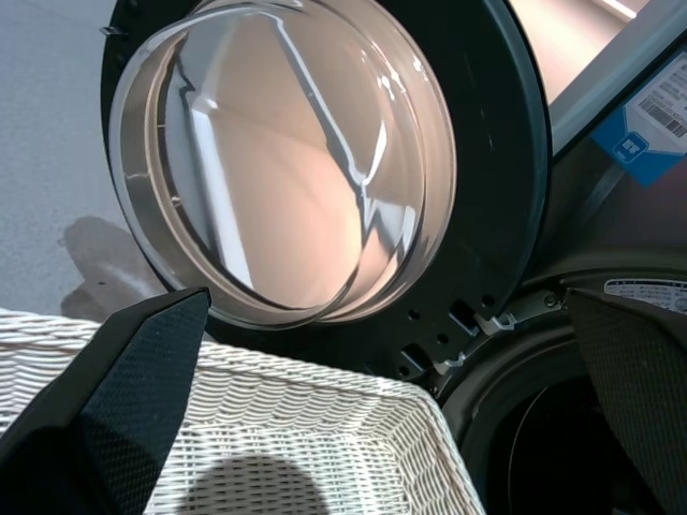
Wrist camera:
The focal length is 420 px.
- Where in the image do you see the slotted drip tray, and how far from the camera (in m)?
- I don't see the slotted drip tray anywhere in the frame.
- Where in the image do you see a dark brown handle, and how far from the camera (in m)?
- I can't tell, because I don't see any dark brown handle.
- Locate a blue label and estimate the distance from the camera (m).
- 645,135, 0.276 m
